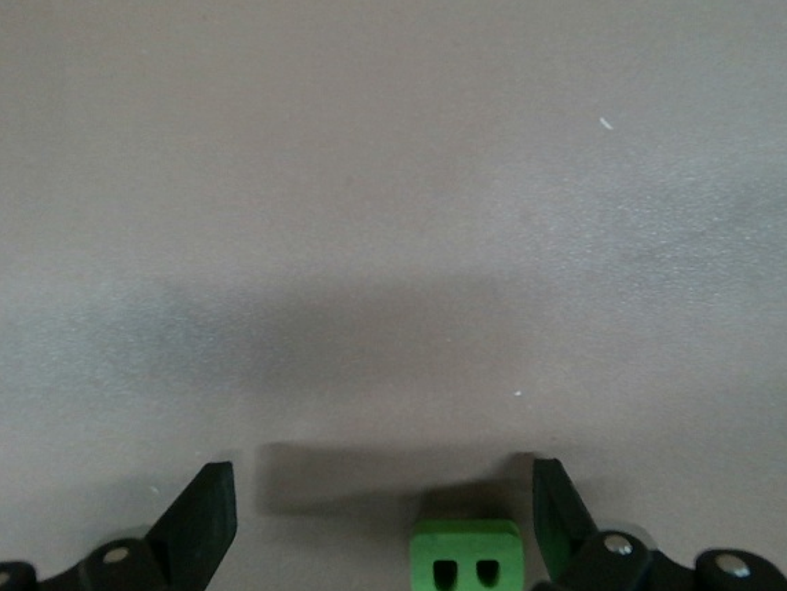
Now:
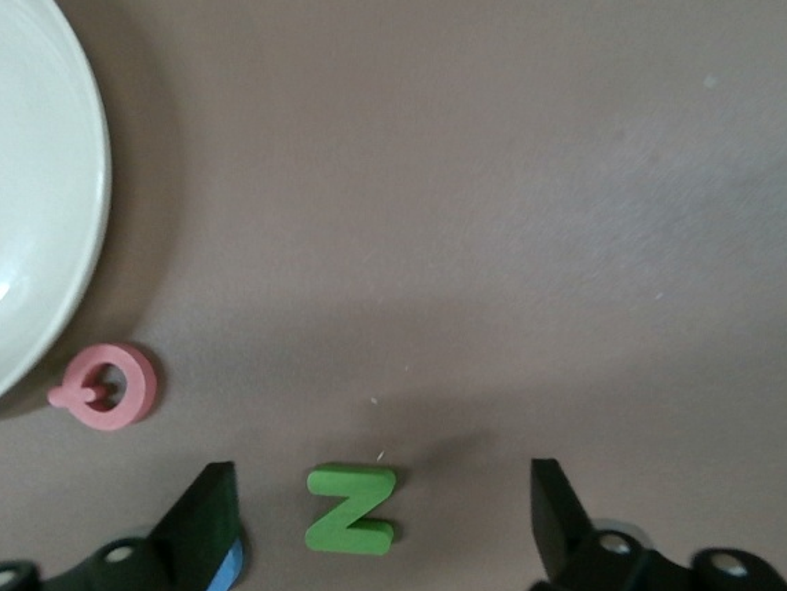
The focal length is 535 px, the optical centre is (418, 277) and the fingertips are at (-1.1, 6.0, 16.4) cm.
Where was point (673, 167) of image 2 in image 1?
[549, 230]
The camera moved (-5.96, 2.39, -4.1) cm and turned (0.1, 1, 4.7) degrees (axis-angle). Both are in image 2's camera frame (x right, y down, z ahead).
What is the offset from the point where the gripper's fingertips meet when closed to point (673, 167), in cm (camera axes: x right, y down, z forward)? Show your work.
Same point in image 1: (549, 230)
Lens distortion: small
Corrected for the turn = (549, 230) rotated by (-0.1, -1, -4.7) degrees = (535, 221)
Disparity in x = 535 - 673 = -138 px
Pixels from centre = 535 - 418 = 117 px
Depth = (focal length * move right - pixels from centre * move ahead) / disparity = (535 * (-5.96) - 117 * (-4.1)) / (-138) = (-3188.6 - (-479.7)) / (-138) = -2708.9 / (-138) = 19.6 cm
Right of the camera = (x - centre x) * depth / focal length = (673 - 418) * 19.6 / 535 = 9.3 cm
Down from the camera = (y - centre y) * depth / focal length = (167 - 277) * 19.6 / 535 = -4.0 cm
From the fingertips = (right, down, depth) - fingertips = (9.3, -4.0, 19.6) - (-1.1, 6.0, 16.4) = (10.4, -10.0, 3.2) cm
Is that point where the fingertips would close? no
